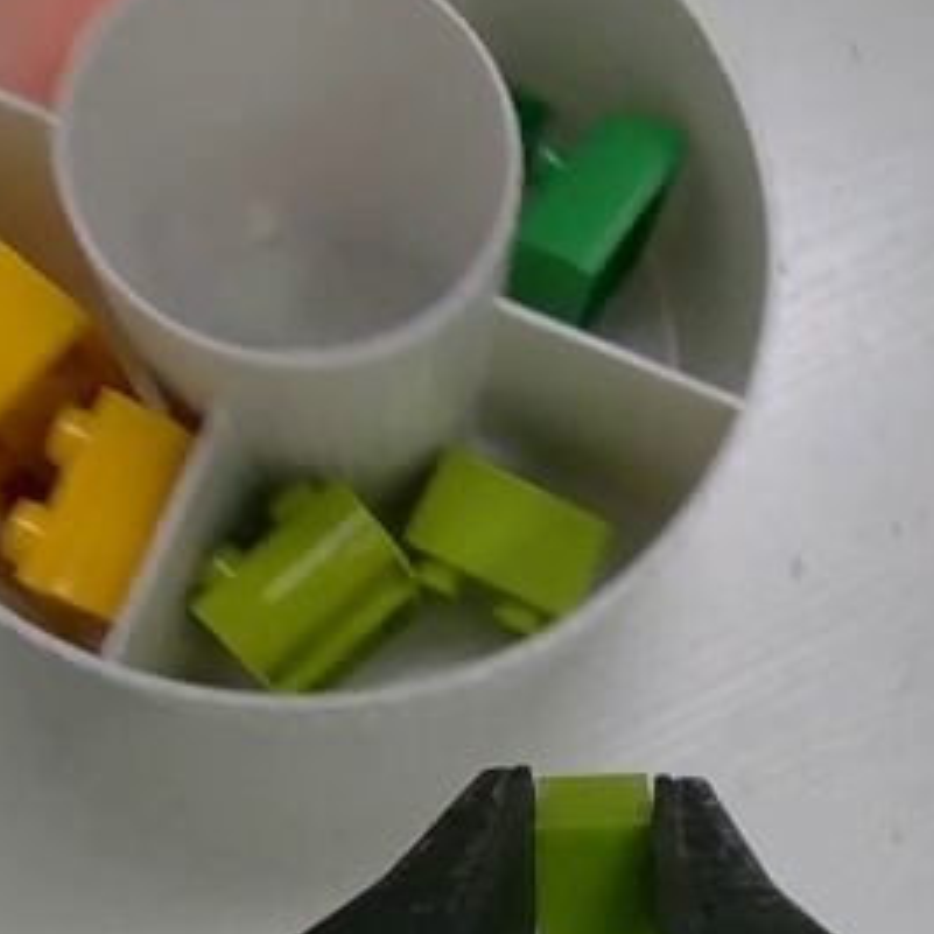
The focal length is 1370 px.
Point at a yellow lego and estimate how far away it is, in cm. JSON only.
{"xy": [78, 547], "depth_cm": 20.0}
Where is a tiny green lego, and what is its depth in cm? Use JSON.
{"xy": [487, 529], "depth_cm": 24.0}
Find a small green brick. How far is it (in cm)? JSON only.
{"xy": [589, 851], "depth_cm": 14.2}
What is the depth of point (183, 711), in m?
0.286
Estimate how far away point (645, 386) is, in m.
0.218
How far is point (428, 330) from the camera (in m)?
0.184
